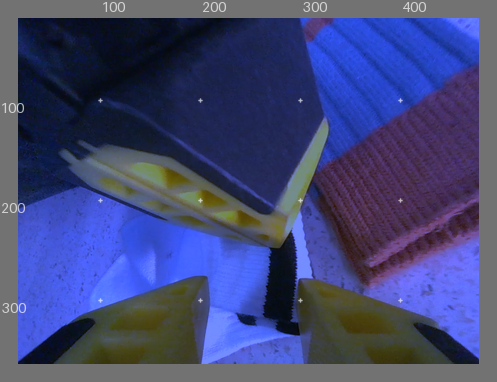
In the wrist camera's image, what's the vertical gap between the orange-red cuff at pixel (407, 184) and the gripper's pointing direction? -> 3.1 centimeters up
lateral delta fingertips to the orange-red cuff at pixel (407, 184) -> 5.3 centimeters to the right
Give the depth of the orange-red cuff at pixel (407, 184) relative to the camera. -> 9.6 centimeters
